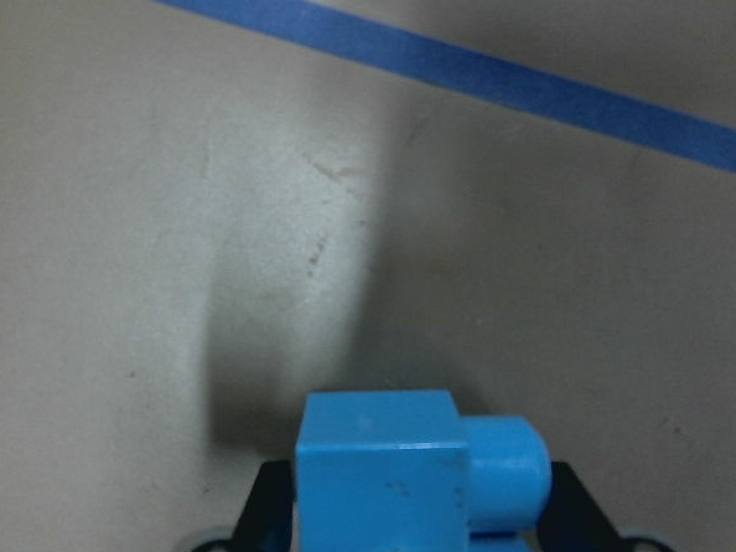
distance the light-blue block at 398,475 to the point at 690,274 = 9.2 cm
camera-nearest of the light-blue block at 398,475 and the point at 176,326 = The light-blue block at 398,475
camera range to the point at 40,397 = 15.4 cm
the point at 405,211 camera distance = 14.3 cm
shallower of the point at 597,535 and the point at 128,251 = The point at 597,535
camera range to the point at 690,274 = 14.6 cm
